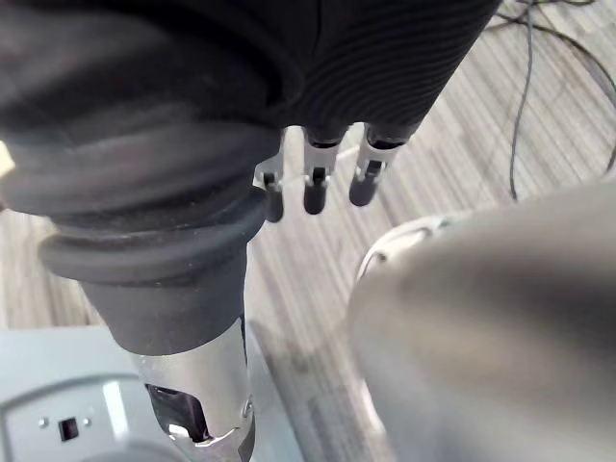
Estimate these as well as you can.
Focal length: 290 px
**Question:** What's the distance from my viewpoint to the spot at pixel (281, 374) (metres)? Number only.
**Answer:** 0.559

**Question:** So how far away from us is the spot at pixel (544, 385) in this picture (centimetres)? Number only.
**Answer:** 12.9

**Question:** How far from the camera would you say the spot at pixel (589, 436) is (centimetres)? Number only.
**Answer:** 10.6

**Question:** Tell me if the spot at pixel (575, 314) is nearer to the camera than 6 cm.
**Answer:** No.

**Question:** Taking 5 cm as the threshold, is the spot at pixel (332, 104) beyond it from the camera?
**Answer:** Yes.

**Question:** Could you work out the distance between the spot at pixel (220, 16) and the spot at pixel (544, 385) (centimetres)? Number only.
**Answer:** 17.7

